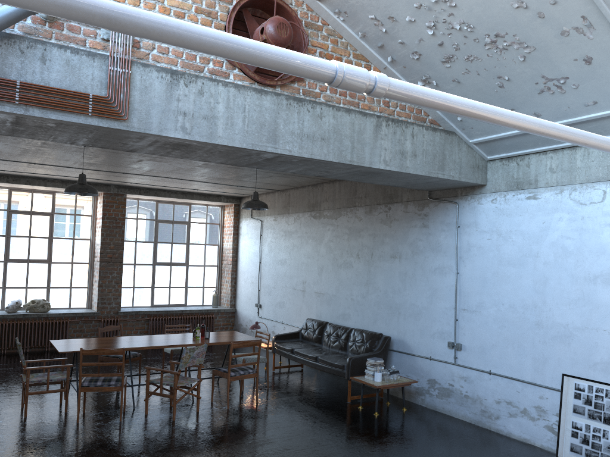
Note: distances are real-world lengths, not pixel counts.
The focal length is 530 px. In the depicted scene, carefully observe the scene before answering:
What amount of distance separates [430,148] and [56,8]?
5.87m

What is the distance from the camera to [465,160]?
736 cm

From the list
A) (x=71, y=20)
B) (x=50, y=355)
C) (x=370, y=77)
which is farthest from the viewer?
(x=50, y=355)

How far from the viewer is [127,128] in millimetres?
4909

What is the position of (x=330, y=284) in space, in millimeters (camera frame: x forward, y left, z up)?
(10723, -526, -1143)

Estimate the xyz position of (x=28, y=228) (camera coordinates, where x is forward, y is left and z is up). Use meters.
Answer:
(12.57, 6.58, -0.01)

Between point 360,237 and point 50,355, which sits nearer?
point 360,237

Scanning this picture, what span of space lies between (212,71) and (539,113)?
382 cm

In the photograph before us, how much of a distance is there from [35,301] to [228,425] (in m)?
7.18

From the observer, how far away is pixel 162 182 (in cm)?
1215

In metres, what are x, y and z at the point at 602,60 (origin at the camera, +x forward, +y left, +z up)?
(5.16, -2.90, 1.64)

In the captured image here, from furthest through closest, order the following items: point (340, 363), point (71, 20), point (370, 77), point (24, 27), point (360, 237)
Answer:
point (360, 237)
point (340, 363)
point (24, 27)
point (370, 77)
point (71, 20)

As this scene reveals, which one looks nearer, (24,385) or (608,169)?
(608,169)

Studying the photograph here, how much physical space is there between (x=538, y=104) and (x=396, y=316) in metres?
4.30

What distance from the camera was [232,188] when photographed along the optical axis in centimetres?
1271

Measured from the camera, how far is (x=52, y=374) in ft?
25.3

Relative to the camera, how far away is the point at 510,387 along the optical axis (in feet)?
23.2

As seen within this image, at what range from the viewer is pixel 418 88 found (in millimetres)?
2506

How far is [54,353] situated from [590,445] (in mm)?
10422

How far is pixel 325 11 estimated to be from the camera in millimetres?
6116

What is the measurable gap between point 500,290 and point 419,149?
2266 mm

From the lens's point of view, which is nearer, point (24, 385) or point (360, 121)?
point (360, 121)

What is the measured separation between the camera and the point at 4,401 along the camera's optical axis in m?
7.88
